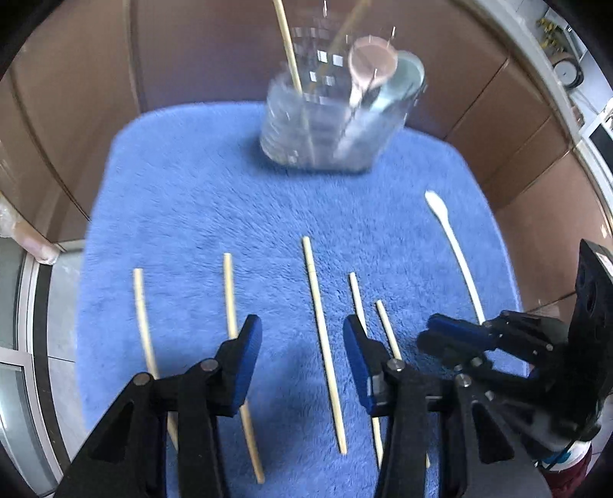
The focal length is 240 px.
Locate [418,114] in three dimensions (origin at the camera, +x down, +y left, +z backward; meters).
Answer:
(-0.256, -0.205, -0.326)

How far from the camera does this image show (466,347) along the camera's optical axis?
117mm

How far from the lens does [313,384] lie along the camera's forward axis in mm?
162

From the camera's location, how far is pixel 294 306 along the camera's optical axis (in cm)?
18.4

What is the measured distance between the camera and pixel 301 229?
21.2 centimetres

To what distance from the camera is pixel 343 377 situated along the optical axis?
169mm

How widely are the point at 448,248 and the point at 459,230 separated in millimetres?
48

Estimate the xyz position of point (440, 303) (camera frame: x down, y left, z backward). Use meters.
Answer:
(0.049, -0.146, -0.218)

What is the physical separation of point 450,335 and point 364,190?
0.17m

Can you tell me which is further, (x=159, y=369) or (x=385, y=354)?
(x=159, y=369)

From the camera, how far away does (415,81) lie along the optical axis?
0.511 feet

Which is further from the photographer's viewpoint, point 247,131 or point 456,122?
point 456,122

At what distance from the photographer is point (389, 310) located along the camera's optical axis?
20.2cm

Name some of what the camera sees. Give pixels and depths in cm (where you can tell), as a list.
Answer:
- clear holder (326, 126)
- blue fleecy mat (199, 184): 20.7 cm

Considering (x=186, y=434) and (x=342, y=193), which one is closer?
(x=186, y=434)

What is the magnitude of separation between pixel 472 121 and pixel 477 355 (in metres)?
0.47

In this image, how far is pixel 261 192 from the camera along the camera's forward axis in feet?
0.72

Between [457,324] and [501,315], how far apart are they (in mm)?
46
